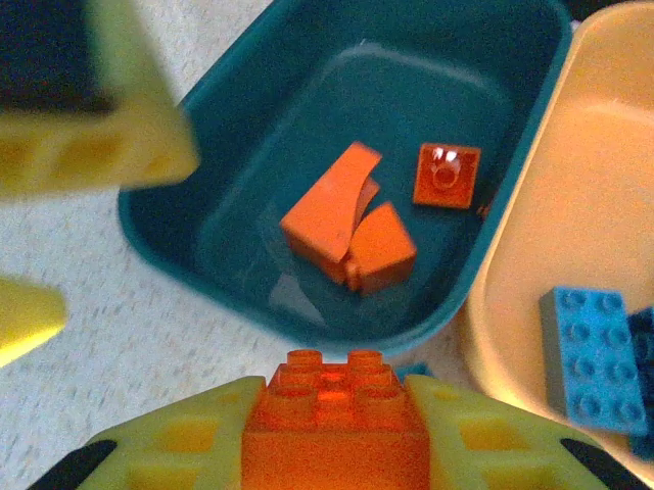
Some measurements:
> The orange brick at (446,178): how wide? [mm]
31
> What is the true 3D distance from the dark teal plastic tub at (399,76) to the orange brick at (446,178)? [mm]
105
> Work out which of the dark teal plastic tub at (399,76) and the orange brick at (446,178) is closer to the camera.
orange brick
